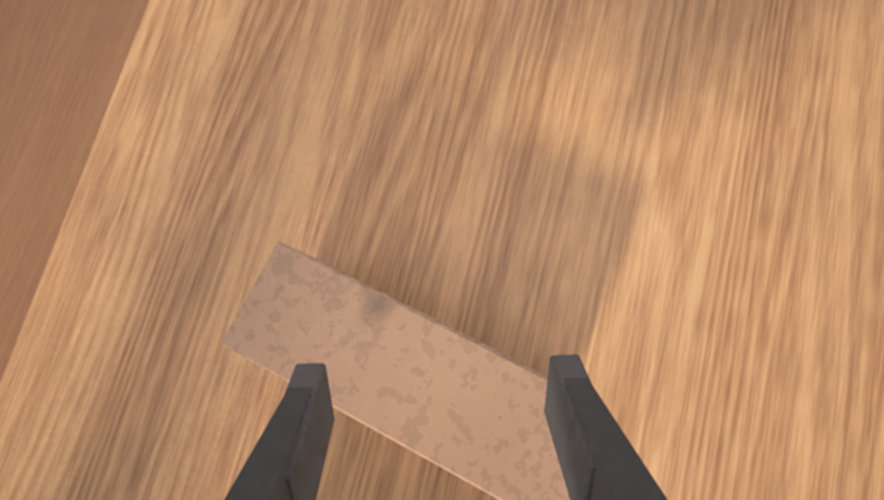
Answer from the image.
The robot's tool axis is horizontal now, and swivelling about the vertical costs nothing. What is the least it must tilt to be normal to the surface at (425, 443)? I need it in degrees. 90
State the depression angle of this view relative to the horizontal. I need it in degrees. 79
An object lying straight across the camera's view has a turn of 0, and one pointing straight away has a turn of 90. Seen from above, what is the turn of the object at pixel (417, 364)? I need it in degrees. 27
